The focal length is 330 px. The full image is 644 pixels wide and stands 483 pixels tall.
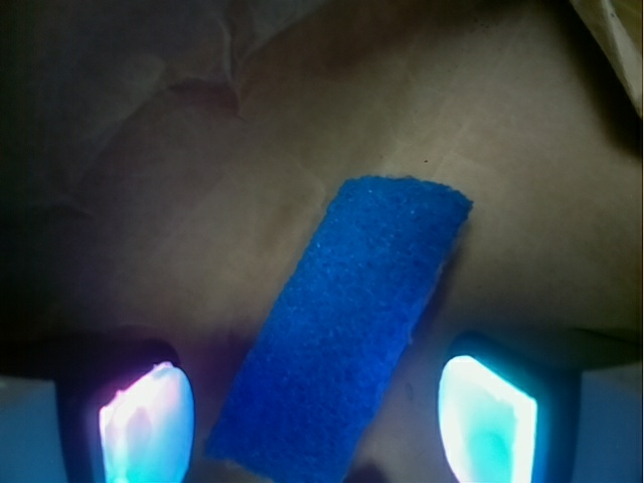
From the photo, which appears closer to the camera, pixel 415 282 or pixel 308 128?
pixel 415 282

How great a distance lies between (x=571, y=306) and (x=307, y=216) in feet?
0.210

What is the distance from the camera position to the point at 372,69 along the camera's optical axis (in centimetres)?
8.7

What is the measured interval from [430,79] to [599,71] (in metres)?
0.042

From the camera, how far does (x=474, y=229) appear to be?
0.256 ft

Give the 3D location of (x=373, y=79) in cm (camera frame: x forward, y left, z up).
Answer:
(8.7, -1.8, 4.4)

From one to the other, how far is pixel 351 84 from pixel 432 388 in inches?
3.08

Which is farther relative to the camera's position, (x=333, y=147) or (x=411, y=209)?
(x=333, y=147)

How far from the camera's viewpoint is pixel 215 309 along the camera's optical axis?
83mm

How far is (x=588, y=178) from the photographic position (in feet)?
0.236

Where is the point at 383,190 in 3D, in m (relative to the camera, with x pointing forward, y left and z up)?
(0.067, -0.016, 0.011)

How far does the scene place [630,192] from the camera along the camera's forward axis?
68 millimetres

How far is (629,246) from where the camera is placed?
0.067 metres

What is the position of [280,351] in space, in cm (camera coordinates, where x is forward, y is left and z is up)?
(6.7, 0.5, -2.1)

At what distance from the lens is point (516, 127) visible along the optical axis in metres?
0.079

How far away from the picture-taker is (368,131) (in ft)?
0.286

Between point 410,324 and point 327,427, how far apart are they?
0.083 feet

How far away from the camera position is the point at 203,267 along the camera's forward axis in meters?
0.081

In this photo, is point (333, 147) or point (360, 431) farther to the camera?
point (333, 147)

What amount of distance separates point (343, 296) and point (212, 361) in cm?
4.0

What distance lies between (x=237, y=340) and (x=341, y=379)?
3.2 cm
